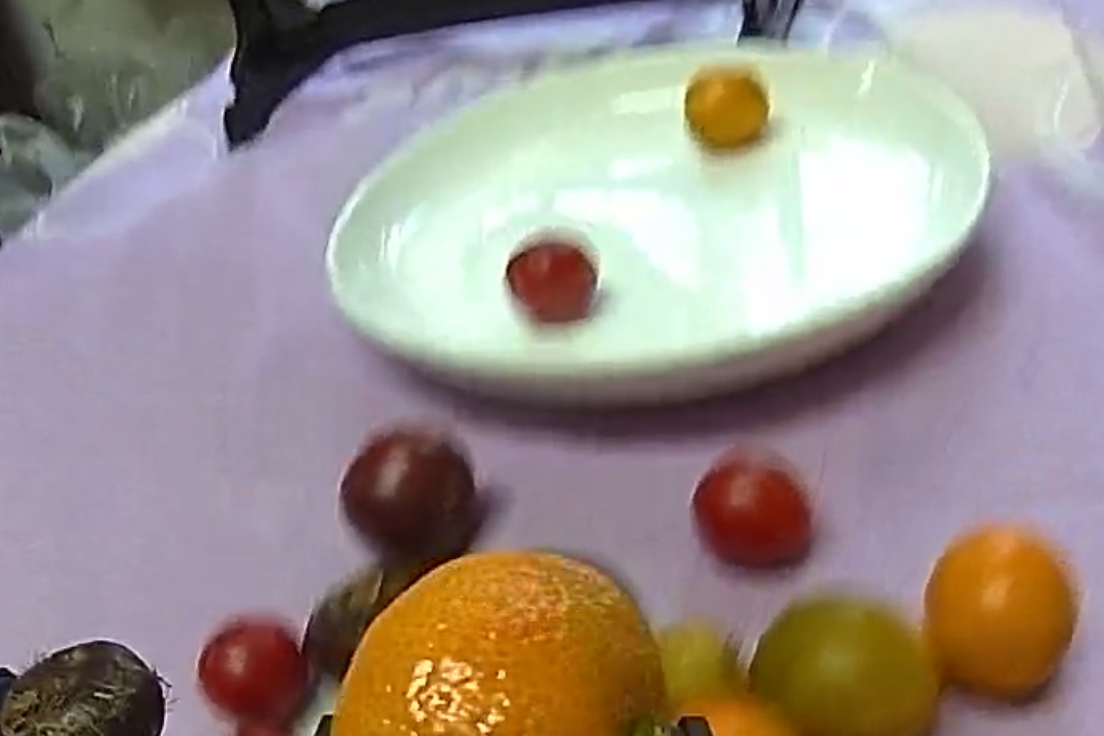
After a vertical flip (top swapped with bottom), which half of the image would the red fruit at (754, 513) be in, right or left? Right
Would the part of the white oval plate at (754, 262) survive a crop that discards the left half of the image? Yes
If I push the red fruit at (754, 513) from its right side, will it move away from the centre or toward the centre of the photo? Toward the centre
